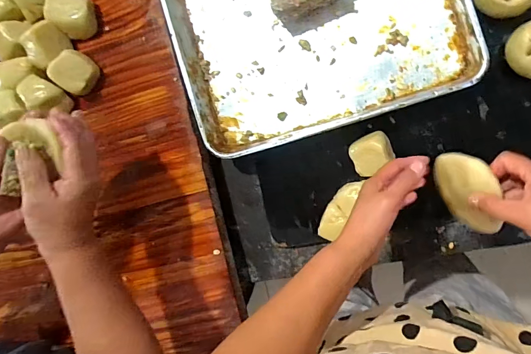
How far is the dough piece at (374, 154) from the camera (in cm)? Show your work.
Endpoints: (353, 163), (391, 144)
Real span: about 6.1 cm
Span in pixels = sqrt((391 - 353)^2 + (163 - 144)^2) = 42 px
Focal length: about 360 px
Distance = focal length * real span / span in pixels = 360 * 6.1 / 42 = 52.3 cm
